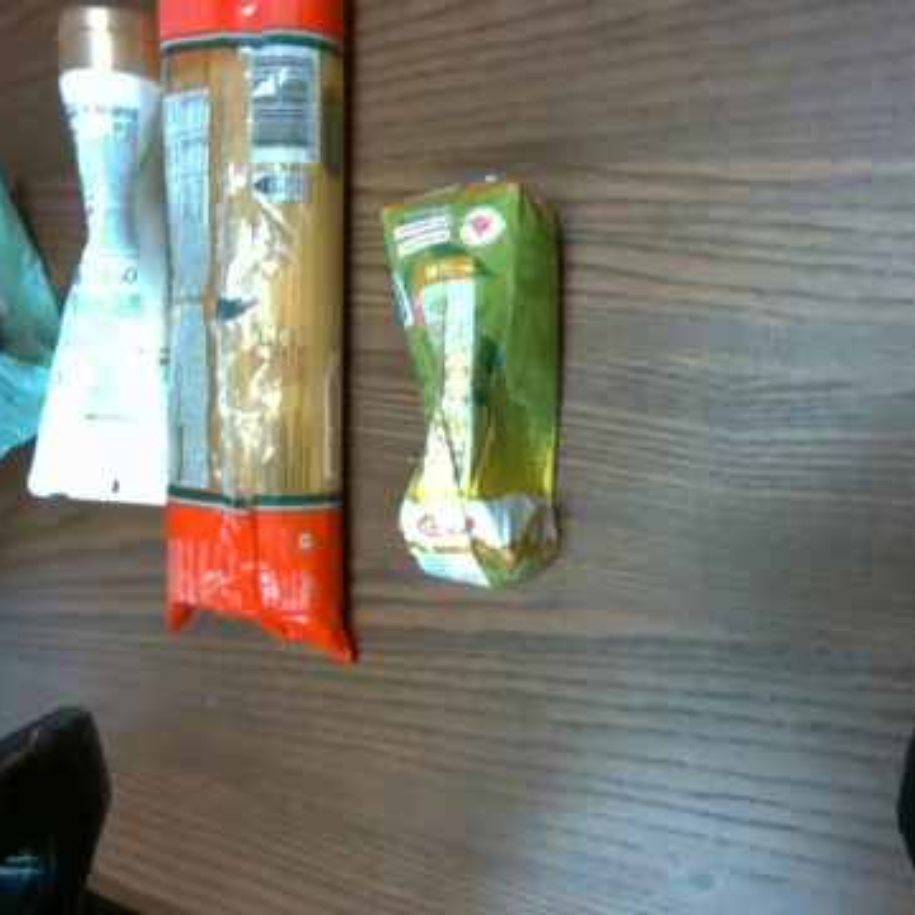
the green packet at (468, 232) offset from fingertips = left by 0.4 inches, up by 0.9 inches, forward by 8.3 inches
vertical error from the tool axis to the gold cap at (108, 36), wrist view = up by 3.5 inches
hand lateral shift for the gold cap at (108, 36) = left by 6.4 inches
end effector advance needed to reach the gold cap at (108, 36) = 12.1 inches
